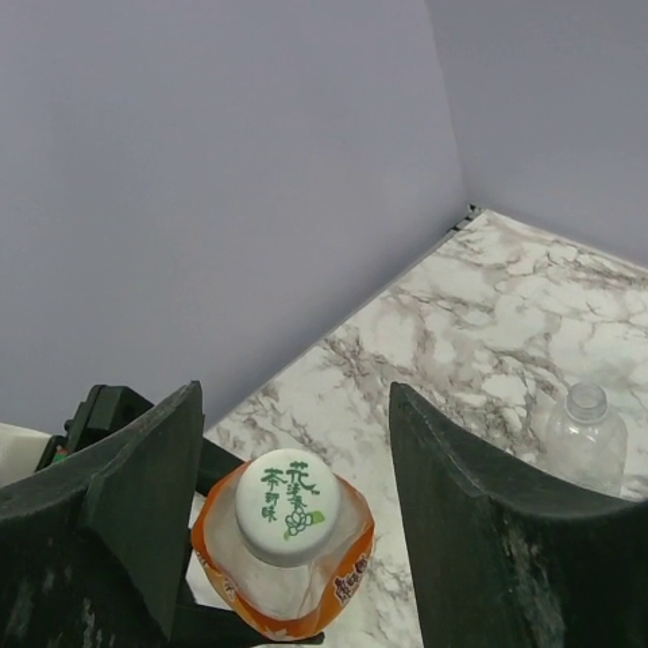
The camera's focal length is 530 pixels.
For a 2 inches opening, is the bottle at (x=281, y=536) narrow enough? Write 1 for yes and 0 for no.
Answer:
0
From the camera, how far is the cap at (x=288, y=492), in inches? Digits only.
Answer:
6.5
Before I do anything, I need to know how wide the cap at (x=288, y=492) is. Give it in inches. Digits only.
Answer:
1.2
